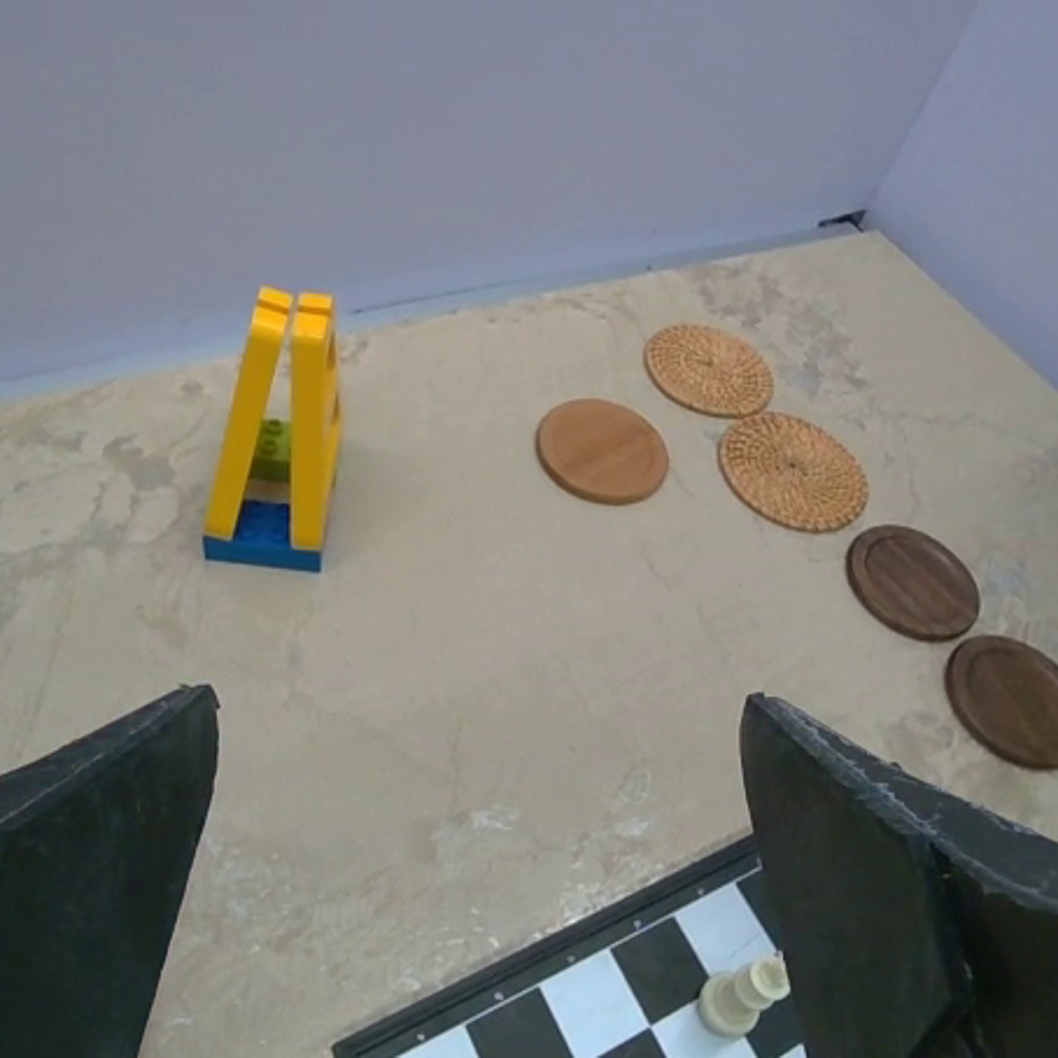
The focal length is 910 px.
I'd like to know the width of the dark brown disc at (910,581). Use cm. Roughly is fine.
Something like 9 centimeters.
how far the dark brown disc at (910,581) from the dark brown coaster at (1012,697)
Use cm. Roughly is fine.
Straight line: 9 centimeters.
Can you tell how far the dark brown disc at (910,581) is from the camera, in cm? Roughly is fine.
59 centimeters, roughly.
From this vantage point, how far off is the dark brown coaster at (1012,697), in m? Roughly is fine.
About 0.55 meters.
